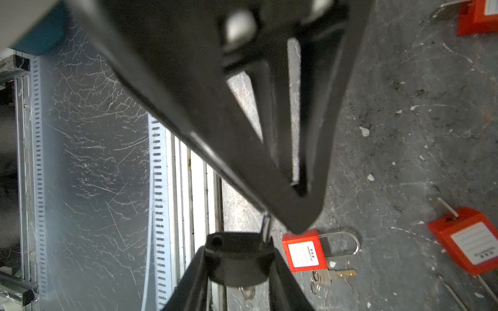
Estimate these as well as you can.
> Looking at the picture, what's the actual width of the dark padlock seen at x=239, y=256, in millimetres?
32 mm.
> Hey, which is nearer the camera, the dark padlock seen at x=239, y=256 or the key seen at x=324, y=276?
The dark padlock.
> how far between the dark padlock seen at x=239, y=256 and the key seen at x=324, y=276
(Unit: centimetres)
21.1 cm.
